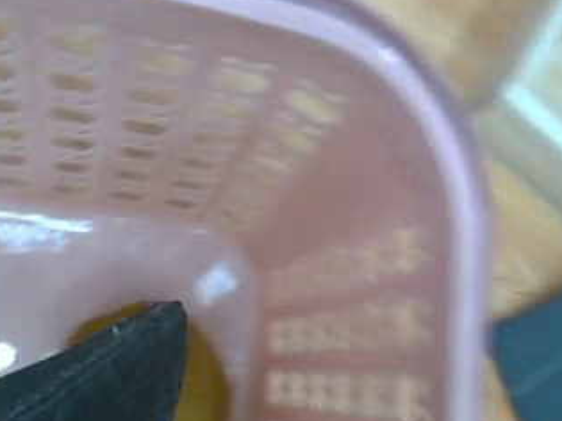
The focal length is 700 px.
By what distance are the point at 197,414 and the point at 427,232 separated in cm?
13.5

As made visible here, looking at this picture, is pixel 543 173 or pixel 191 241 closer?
pixel 191 241

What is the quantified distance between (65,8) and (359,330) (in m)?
0.130

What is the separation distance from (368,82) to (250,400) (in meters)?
0.183

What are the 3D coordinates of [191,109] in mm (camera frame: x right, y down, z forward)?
(-27, -31, 224)

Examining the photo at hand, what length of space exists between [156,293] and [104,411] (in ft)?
0.694

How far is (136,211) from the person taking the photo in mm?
317

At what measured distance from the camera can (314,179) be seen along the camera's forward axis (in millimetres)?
242

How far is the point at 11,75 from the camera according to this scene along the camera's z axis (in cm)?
21.0

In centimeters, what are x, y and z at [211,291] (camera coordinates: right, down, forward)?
(-3.1, 3.7, 32.7)

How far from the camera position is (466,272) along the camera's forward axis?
179 mm

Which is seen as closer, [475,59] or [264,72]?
[264,72]

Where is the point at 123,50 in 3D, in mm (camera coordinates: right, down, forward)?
(-41, -42, 193)

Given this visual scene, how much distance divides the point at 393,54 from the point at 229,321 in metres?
0.180

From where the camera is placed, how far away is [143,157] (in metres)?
0.265

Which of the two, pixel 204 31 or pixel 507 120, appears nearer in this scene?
pixel 204 31

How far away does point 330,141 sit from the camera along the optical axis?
21.6cm

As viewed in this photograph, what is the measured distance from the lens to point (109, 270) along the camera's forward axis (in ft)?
1.044

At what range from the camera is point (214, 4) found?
170mm

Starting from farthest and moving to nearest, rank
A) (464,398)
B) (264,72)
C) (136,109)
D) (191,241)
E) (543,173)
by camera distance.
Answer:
(543,173) > (191,241) > (136,109) > (264,72) > (464,398)

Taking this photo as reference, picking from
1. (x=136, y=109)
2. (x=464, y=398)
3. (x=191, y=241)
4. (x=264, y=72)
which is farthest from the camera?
(x=191, y=241)

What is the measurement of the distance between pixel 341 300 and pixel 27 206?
143 mm

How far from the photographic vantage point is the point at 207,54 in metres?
0.191
